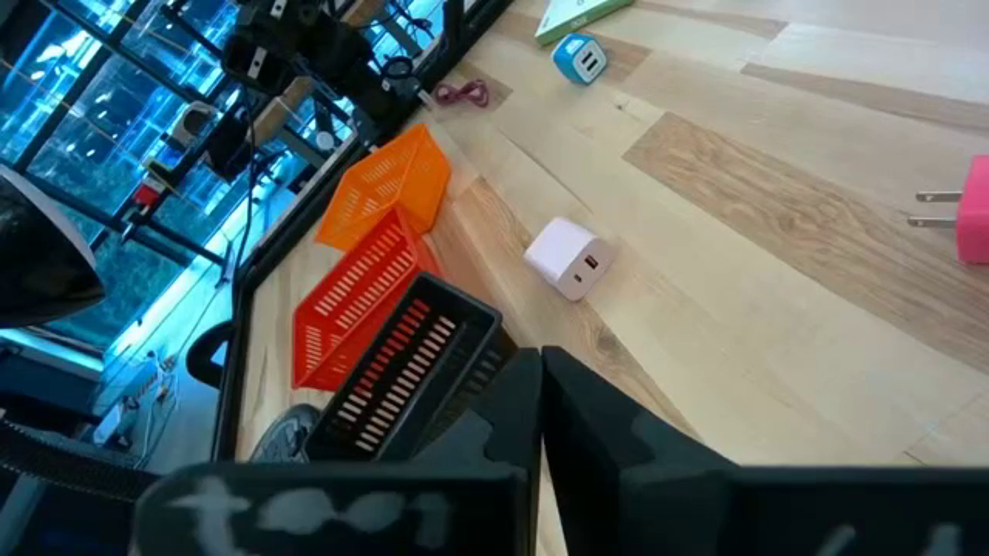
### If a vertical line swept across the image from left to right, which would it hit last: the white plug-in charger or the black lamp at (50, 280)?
the white plug-in charger

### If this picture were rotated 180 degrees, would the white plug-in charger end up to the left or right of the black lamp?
left

